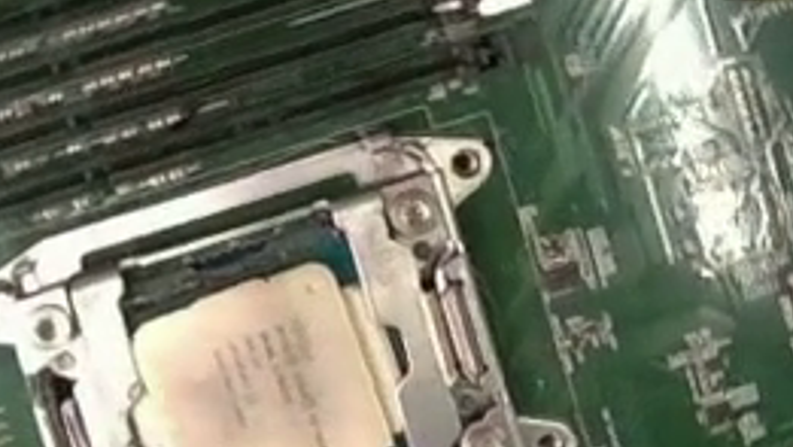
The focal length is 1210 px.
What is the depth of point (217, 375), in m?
0.22
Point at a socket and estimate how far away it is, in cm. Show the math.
Position in the image: (259, 366)
Opposite edges: (49, 446), (488, 322)
Span in pixels = √((488 − 49)² + (446 − 322)²) = 456 px
True span ≈ 8.4 cm
Distance from the camera = focal length × true span / span in pixels = 1210 × 8.4 / 456 = 22.3 cm
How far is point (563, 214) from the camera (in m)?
0.23
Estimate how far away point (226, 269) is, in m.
0.22
